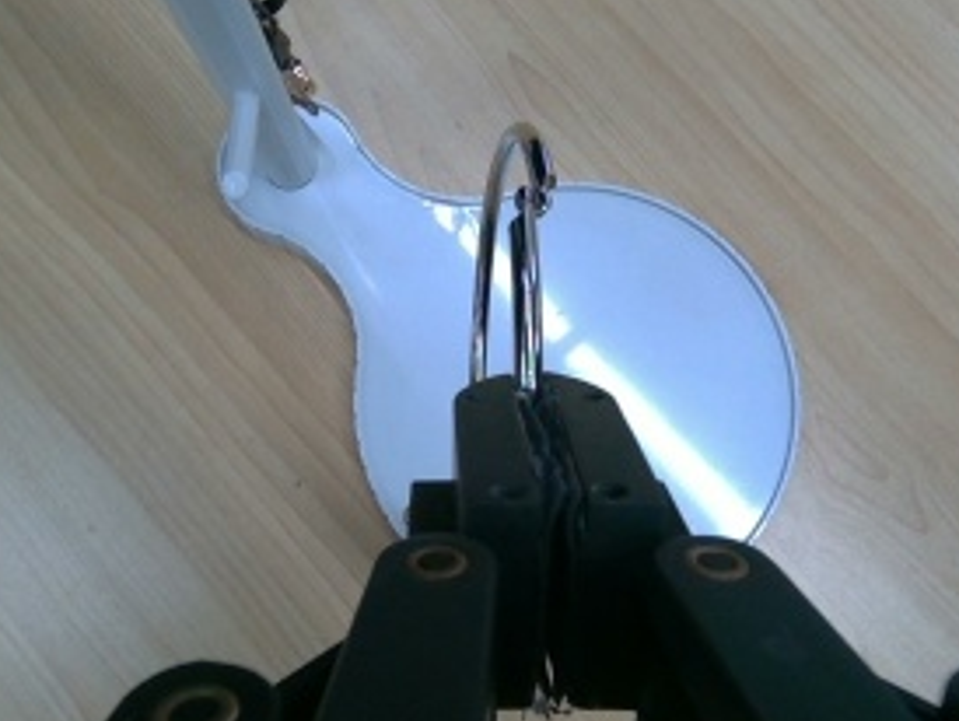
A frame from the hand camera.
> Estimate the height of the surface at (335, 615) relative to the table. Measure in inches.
0.0
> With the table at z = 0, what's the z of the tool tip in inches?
7.4
